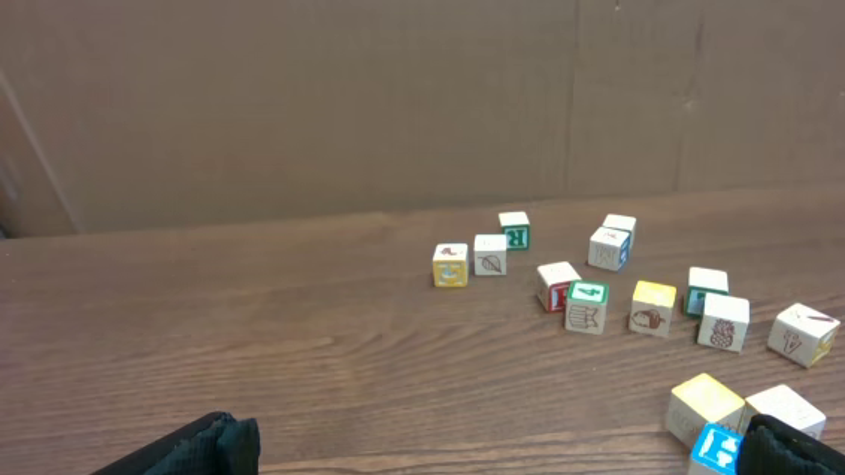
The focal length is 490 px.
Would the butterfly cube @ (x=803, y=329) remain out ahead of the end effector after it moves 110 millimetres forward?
Yes.
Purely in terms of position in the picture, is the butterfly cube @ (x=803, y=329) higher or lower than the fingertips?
In the picture, the butterfly cube @ (x=803, y=329) appears higher than the fingertips.
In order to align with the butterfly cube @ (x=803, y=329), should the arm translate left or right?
My answer: right.
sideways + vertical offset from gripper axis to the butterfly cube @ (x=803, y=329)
Move the gripper 226 millimetres right and 112 millimetres down.
